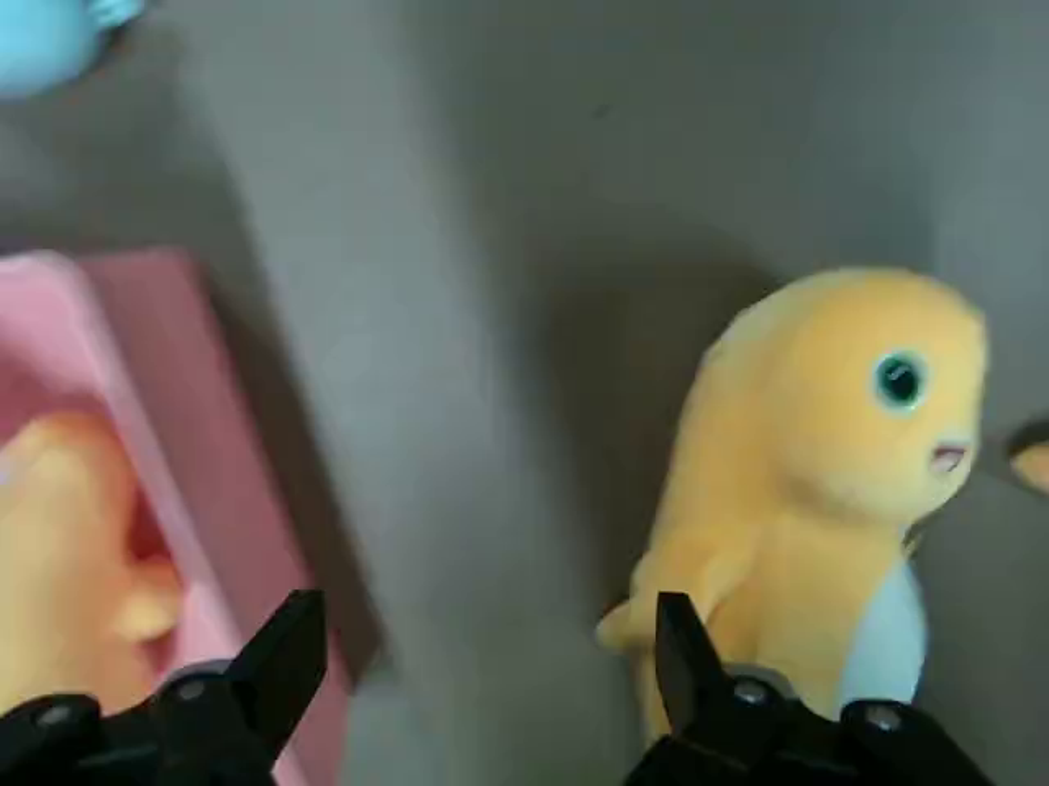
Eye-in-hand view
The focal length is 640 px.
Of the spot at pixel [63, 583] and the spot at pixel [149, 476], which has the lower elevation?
spot at pixel [149, 476]
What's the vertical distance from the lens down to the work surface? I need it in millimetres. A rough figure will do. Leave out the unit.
326
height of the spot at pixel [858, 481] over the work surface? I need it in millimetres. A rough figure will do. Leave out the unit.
118
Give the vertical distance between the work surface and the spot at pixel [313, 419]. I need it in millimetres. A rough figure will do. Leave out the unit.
0
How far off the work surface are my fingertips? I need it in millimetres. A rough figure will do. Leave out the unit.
198
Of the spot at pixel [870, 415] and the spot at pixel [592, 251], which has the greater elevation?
spot at pixel [870, 415]
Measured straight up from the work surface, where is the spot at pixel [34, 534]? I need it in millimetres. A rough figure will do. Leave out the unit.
129
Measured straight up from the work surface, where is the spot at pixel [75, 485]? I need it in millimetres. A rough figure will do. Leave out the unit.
111
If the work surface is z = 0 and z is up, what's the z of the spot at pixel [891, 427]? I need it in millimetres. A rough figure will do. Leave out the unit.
116
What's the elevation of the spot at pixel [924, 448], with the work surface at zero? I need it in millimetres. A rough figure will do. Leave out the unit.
117
